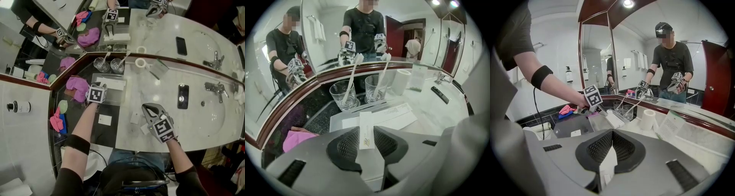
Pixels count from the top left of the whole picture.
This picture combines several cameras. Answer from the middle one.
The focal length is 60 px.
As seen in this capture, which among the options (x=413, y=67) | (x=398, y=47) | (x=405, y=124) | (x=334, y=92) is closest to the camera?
(x=405, y=124)

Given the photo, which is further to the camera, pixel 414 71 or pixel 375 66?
pixel 414 71

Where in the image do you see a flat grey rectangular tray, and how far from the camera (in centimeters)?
(336, 121), 14.0 centimeters

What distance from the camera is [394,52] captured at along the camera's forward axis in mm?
1260

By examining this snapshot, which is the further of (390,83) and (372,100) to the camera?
(390,83)

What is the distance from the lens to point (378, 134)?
0.092 m

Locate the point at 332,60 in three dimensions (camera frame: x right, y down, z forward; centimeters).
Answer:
(-81.5, -89.0, 116.6)

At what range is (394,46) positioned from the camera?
115.9 cm

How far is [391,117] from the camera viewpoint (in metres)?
0.126

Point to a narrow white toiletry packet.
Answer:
(365, 128)

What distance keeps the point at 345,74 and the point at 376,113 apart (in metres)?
0.157

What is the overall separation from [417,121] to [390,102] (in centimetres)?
9.7

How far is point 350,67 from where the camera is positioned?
175 mm

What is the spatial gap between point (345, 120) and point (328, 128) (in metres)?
0.098

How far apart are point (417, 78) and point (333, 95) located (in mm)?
387

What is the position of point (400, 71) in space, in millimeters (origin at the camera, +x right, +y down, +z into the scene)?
(151, -109, 217)

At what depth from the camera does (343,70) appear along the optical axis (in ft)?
0.574

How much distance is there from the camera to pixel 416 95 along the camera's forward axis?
24.9 centimetres

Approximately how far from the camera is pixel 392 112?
136 millimetres
